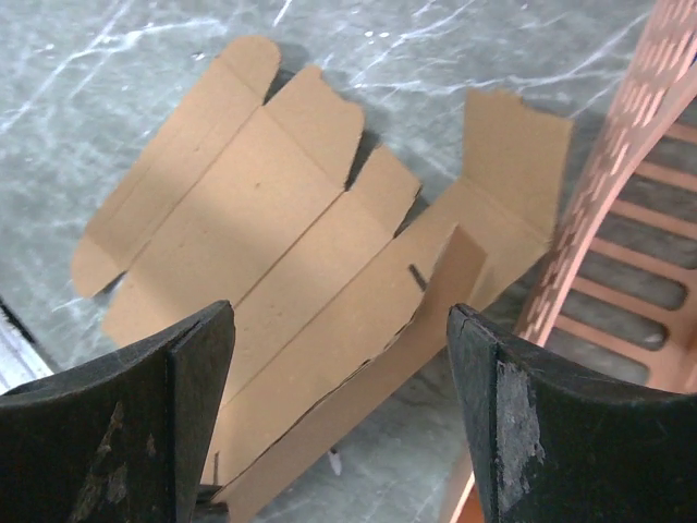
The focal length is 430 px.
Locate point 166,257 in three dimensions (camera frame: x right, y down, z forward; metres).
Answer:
(-0.147, -0.001, 0.330)

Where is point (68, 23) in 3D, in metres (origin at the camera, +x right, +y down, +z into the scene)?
(-0.254, -0.207, 0.373)

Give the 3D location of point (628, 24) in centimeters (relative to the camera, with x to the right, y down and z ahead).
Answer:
(15.4, -13.2, 23.9)

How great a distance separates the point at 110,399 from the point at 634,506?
0.089 m

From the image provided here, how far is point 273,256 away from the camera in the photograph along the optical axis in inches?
11.81

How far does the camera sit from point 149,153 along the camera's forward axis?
338mm

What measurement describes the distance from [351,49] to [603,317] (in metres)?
0.232

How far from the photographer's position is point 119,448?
0.085 meters

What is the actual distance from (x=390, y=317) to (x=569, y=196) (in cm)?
12.7

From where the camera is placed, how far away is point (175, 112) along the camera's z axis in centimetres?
33.0

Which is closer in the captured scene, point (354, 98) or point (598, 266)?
point (598, 266)

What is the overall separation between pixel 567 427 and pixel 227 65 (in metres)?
0.326

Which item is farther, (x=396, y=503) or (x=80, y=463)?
(x=396, y=503)

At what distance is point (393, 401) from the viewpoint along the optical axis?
27.4 centimetres

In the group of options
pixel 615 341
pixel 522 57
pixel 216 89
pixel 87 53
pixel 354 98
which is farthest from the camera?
pixel 87 53

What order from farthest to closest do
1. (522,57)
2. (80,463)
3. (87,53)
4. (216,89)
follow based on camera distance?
(87,53) > (216,89) > (522,57) > (80,463)

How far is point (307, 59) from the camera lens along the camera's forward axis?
30.0 cm

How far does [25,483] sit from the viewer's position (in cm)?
6.1

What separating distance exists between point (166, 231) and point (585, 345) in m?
0.300

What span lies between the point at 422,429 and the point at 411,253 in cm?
11.1

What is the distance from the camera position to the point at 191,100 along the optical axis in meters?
0.326

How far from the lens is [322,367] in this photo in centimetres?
28.0

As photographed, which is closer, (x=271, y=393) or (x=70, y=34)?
(x=271, y=393)
